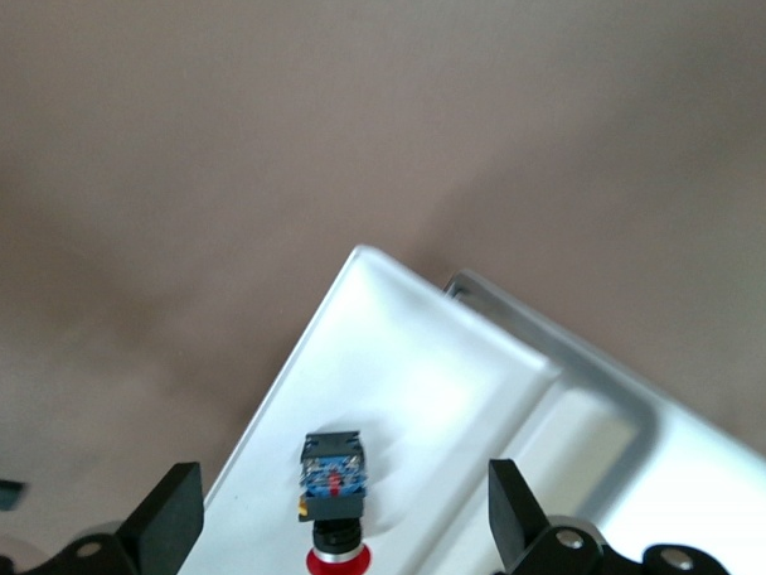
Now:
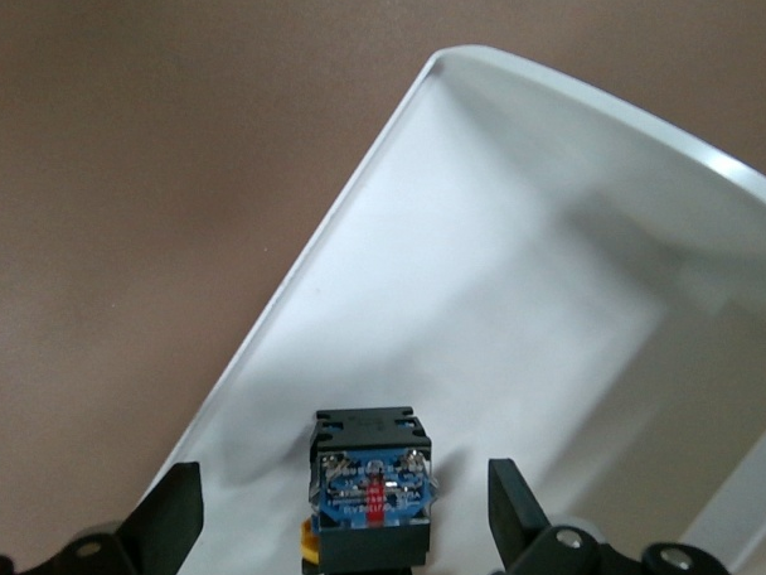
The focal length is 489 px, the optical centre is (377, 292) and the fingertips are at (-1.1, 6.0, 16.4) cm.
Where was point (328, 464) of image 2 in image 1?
[308, 465]
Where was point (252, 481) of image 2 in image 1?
[274, 473]
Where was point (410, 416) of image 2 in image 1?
[355, 437]
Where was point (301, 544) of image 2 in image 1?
[298, 506]
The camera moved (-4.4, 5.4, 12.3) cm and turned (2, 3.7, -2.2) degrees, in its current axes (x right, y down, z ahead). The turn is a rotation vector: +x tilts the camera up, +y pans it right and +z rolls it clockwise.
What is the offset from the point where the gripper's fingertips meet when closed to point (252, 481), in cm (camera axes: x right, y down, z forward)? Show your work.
Same point in image 1: (274, 473)
Lens distortion: small
Without the rotation = (274, 473) rotated by (-2, -3.7, 2.2) degrees = (231, 491)
Shift in x = 231 - 252 = -21 px
Pixels from centre = 231 - 377 = -146 px
Depth = (focal length × move right - pixels from centre × move ahead) / shift = (489 × (-4.4) - (-146) × 12.3) / (-21) = (-2151.6 - (-1795.8)) / (-21) = -355.8 / (-21) = 16.9 cm
Right of the camera = (x - centre x) × depth / focal length = (252 - 377) × 16.9 / 489 = -4.3 cm
Down from the camera = (y - centre y) × depth / focal length = (481 - 292) × 16.9 / 489 = 6.5 cm
Offset = (right, down, depth) - fingertips = (-4.3, 6.5, 16.9) - (-1.1, 6.0, 16.4) = (-3.2, 0.5, 0.5) cm
Between the fingers? maybe
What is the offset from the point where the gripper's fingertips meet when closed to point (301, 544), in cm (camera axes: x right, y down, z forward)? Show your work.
Same point in image 1: (298, 506)
Lens distortion: small
Without the rotation = (298, 506) rotated by (-2, -3.7, 2.2) degrees = (255, 526)
Shift in x = 255 - 301 = -46 px
Pixels from centre = 255 - 377 = -122 px
Depth = (focal length × move right - pixels from centre × move ahead) / shift = (489 × (-4.4) - (-122) × 12.3) / (-46) = (-2151.6 - (-1500.6)) / (-46) = -651 / (-46) = 14.2 cm
Right of the camera = (x - centre x) × depth / focal length = (301 - 377) × 14.2 / 489 = -2.2 cm
Down from the camera = (y - centre y) × depth / focal length = (544 - 292) × 14.2 / 489 = 7.3 cm
Offset = (right, down, depth) - fingertips = (-2.2, 7.3, 14.2) - (-1.1, 6.0, 16.4) = (-1.1, 1.3, -2.2) cm
Between the fingers? maybe
